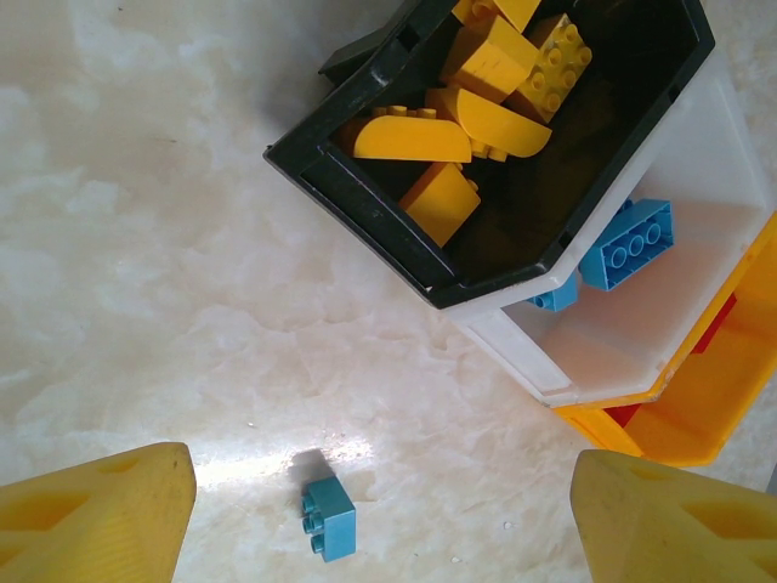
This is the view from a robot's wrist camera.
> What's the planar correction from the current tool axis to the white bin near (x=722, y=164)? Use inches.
right 7.7, up 0.8
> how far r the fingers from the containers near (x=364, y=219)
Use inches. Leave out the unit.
5.6
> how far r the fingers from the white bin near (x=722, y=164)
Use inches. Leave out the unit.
11.4
